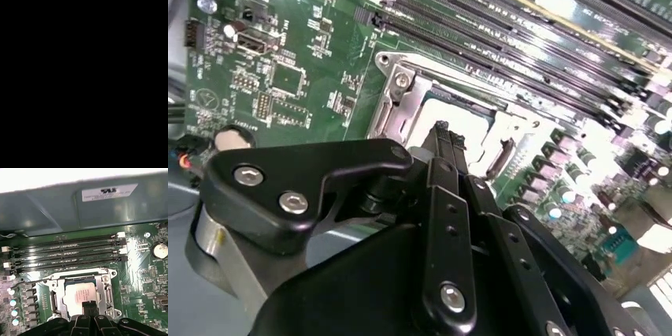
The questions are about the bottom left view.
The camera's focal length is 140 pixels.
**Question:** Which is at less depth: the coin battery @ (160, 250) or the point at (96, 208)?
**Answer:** the point at (96, 208)

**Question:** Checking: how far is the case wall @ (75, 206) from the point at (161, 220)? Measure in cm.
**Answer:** around 14.5 centimeters

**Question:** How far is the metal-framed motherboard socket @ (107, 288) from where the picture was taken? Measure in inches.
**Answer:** around 7.3 inches

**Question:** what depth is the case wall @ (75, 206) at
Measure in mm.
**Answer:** around 97 millimeters

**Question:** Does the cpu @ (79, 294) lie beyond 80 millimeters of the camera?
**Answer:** yes

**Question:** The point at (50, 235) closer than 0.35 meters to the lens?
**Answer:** yes

